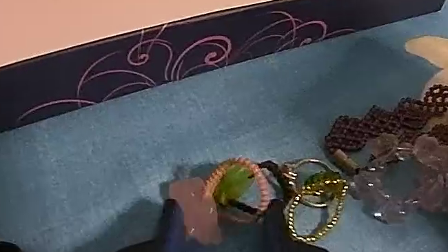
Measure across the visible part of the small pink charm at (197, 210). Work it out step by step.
True span ≈ 2.2 cm
Edge pixels: (183, 179), (212, 244)
Apparent span = √((212 − 183)² + (244 − 179)²) = 71 px
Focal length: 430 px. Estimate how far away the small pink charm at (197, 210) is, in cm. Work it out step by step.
Distance = focal length × true span ÷ apparent span = 430 × 2.2 ÷ 71 = 13.3 cm
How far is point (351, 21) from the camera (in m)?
0.190
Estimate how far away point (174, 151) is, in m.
0.146
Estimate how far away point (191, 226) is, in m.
0.126
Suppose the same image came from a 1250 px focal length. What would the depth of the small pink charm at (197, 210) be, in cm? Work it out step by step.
Distance = focal length × true span ÷ apparent span = 1250 × 2.2 ÷ 71 = 38.7 cm
